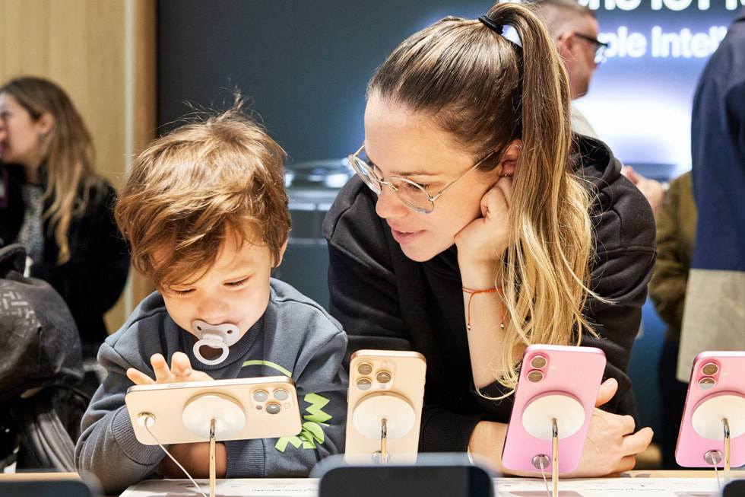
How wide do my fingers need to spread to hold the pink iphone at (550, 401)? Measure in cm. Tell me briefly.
roughly 7.6 cm
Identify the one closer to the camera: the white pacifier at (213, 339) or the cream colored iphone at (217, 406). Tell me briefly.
The cream colored iphone, it seems.
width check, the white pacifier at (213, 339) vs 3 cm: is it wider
Yes
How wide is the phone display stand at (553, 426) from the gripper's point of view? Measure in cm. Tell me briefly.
My estimate is 5.5 cm.
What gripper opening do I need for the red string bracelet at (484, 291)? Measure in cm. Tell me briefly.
5.6 cm wide.
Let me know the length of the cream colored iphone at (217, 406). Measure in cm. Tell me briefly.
I'd guess 15.6 cm.
